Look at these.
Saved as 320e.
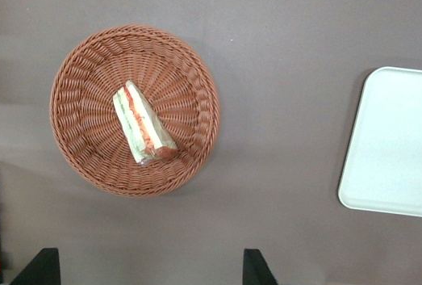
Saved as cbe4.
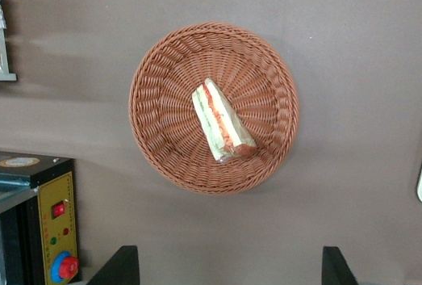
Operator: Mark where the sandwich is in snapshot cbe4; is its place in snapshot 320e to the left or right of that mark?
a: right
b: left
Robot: b
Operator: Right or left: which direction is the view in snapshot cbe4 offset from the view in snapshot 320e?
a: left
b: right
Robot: a
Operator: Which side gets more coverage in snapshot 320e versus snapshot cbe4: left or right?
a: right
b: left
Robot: a
